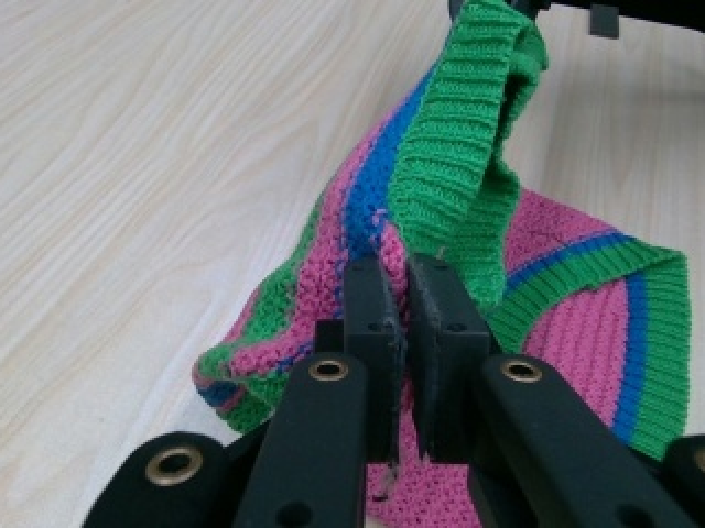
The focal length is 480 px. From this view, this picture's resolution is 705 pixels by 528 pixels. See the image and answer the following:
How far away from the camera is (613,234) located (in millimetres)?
217

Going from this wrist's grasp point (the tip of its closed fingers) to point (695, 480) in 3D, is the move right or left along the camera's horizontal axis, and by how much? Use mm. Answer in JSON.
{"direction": "right", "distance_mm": 28}

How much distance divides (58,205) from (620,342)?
26.1 cm

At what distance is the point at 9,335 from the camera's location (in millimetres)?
192

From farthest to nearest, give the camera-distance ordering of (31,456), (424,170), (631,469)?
(31,456)
(424,170)
(631,469)

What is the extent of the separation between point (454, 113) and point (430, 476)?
0.361ft

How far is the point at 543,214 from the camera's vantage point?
22.5cm

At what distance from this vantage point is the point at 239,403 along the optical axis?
0.134 meters

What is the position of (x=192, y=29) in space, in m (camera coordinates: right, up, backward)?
(-0.113, 0.166, -0.337)

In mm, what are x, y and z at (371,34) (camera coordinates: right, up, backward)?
(13, 163, -338)

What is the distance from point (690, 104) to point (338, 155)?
22.6cm

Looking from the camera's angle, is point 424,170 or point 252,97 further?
point 252,97

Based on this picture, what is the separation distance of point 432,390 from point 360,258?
3.3 centimetres

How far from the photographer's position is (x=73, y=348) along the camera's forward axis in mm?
189

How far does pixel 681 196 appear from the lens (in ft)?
0.812

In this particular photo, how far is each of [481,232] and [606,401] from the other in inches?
3.42

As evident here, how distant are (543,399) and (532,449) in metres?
0.010

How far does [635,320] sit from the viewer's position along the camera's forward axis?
0.191 meters

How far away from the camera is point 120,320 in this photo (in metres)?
0.197

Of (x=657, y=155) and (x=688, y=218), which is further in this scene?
(x=657, y=155)

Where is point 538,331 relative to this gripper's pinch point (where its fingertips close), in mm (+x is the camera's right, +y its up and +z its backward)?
(64, -19, -76)

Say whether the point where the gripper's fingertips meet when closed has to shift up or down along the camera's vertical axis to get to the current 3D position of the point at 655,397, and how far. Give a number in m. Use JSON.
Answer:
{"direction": "down", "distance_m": 0.041}

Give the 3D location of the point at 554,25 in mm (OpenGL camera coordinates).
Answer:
(149, 177, -351)

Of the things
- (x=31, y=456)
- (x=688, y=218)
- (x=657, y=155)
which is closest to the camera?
(x=31, y=456)

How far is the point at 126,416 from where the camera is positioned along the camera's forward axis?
0.173 m

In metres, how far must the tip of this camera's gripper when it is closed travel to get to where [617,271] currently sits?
0.136

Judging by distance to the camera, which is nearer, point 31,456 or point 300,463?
point 300,463
